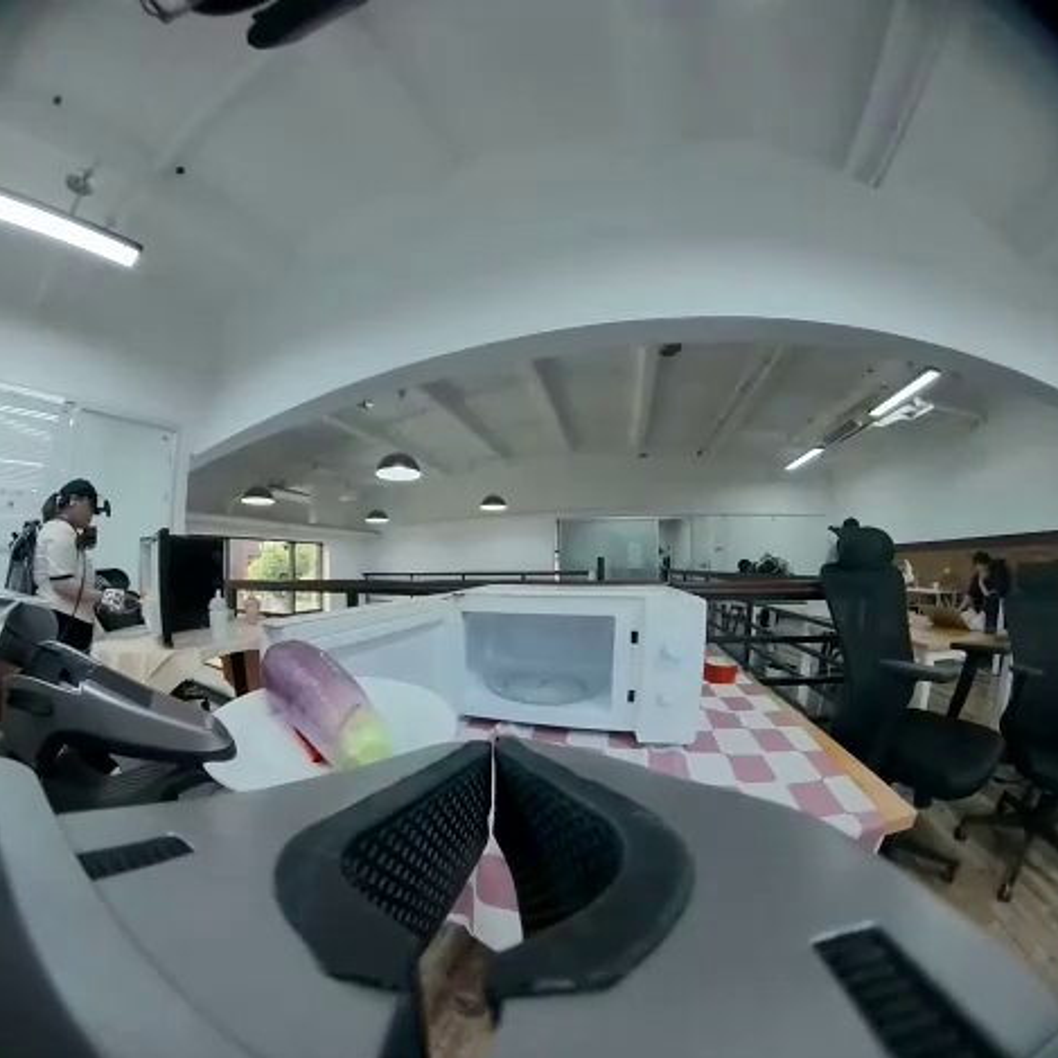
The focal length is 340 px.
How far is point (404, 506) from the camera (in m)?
6.652
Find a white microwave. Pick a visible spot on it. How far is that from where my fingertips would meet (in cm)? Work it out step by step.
Where the fingertips would meet: at (479, 729), depth ≈ 10.7 cm
White microwave: at (628, 684), depth ≈ 54.6 cm
Forward = object depth − fingertip depth = 54.6 − 10.7 = 43.9 cm
Right of the fingertips ≈ 22.6 cm
Down from the fingertips ≈ 14.4 cm
Total distance = √(forward² + right² + down²) = √(43.9² + 22.6² + 14.4²) = 51.4 cm
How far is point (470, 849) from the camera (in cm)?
8.7
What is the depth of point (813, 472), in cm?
451.1
